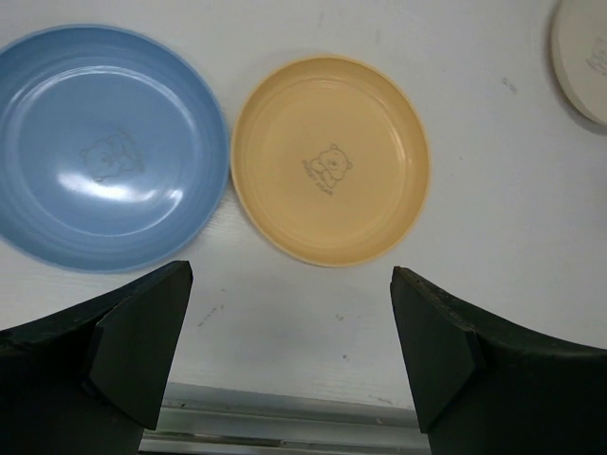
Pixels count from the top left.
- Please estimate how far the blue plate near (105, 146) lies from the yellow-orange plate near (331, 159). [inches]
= 7.9
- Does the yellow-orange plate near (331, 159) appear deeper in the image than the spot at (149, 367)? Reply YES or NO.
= YES
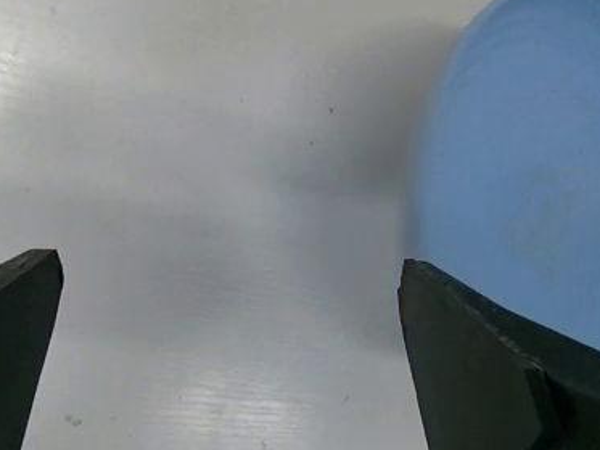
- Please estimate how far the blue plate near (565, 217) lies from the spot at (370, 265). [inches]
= 5.1
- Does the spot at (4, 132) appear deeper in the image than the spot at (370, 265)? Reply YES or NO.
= NO
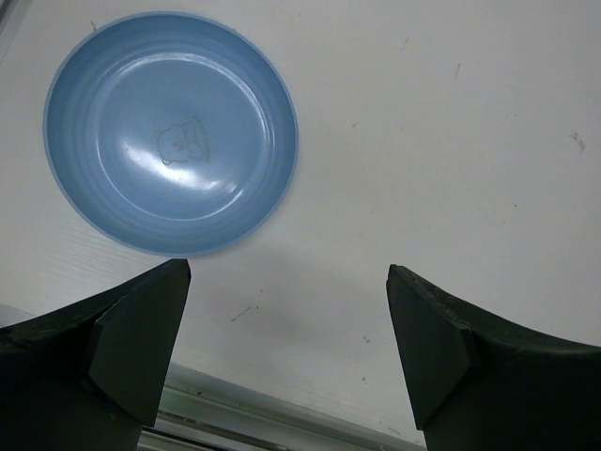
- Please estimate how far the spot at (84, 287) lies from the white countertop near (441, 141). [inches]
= 14.3
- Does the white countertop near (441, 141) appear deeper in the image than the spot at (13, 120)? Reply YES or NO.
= YES
